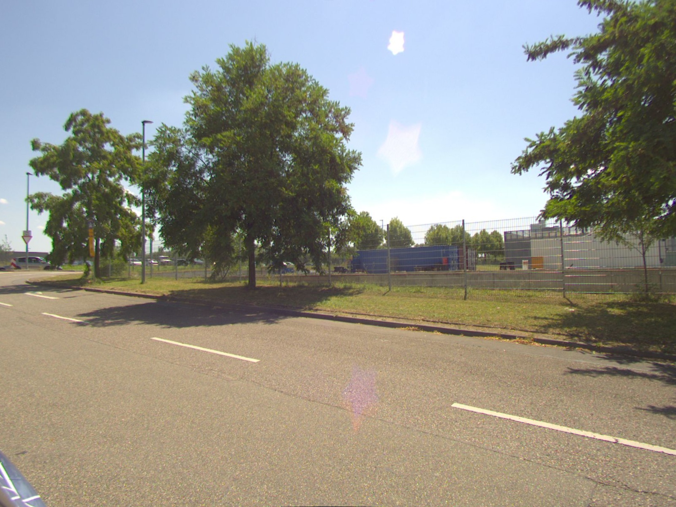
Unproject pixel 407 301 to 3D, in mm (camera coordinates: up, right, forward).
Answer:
(-1228, 1832, 11140)

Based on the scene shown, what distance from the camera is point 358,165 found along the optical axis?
1614 centimetres

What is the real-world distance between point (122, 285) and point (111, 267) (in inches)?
361

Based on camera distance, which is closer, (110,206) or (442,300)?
(442,300)

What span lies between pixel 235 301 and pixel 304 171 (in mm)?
4387

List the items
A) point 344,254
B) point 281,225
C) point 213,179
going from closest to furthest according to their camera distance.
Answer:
point 213,179 → point 281,225 → point 344,254

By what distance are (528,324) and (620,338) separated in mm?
1412

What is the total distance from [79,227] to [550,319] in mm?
21333

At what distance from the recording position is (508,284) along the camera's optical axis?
39.1 ft

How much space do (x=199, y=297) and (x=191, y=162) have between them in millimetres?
4222

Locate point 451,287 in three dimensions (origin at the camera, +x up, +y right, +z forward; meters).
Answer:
(-1.07, 3.61, 13.53)

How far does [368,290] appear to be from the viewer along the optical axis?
531 inches

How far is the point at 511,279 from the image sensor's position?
493 inches

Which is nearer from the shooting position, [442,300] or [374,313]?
[374,313]

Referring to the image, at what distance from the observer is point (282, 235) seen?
43.2 feet

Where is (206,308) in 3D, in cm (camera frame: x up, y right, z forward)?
(-152, -375, 1198)

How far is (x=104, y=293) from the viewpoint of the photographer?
54.3ft

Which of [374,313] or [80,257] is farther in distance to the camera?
[80,257]

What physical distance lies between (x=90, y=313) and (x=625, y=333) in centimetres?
1214

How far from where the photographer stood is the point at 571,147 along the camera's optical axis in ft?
29.5

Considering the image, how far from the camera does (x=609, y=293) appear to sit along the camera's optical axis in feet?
35.0

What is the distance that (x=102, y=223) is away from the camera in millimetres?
21137

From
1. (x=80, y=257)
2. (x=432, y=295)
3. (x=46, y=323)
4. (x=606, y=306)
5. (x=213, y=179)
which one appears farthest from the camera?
(x=80, y=257)
